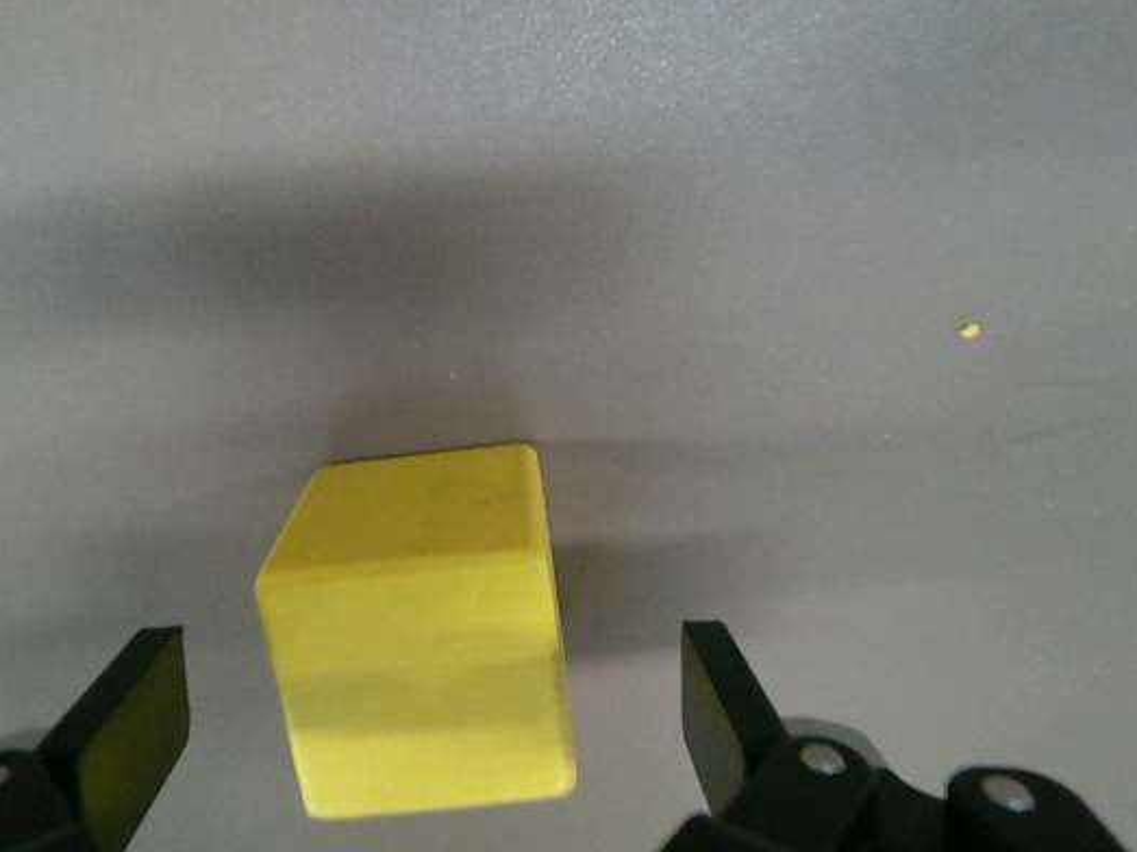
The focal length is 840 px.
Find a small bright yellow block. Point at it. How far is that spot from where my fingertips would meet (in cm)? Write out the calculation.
Where the fingertips would meet: at (434, 640), depth ≈ 16.4 cm
Small bright yellow block: at (405, 581), depth ≈ 14.1 cm
Forward = object depth - fingertip depth = 14.1 - 16.4 = -2.3 cm
Right of the fingertips ≈ -0.3 cm
Down from the fingertips ≈ -1.8 cm
Straight-line distance = sqrt(forward^2 + right^2 + down^2) = sqrt((-2.3)^2 + (-0.3)^2 + (-1.8)^2) = 2.9 cm
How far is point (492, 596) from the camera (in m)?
0.140
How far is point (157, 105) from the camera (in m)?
0.166
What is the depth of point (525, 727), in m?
0.146
